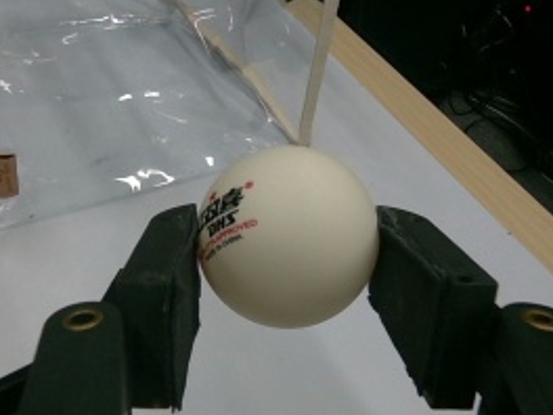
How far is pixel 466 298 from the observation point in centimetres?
6.9

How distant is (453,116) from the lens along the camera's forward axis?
66.48 inches

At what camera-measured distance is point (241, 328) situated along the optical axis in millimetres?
262

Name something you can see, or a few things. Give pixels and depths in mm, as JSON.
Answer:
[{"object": "white ball", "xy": [288, 235], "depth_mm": 71}]

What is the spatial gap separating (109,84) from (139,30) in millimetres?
92

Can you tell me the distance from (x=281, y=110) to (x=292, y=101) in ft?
0.066

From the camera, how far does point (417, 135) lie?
1.537ft

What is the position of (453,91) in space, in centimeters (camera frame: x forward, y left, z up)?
(175.4, -66.2, 43.6)

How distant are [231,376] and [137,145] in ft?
0.595

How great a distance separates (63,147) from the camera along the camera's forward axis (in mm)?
312

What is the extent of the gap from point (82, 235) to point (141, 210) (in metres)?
0.041

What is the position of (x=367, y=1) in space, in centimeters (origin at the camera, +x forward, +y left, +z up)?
(156.1, -30.5, 69.5)

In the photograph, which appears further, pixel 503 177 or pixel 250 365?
pixel 503 177

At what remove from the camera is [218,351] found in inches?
9.82

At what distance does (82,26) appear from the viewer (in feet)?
1.336

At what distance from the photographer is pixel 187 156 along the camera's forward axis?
33.9cm

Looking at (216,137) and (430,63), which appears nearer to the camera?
(216,137)

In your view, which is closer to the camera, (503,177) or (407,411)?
(407,411)
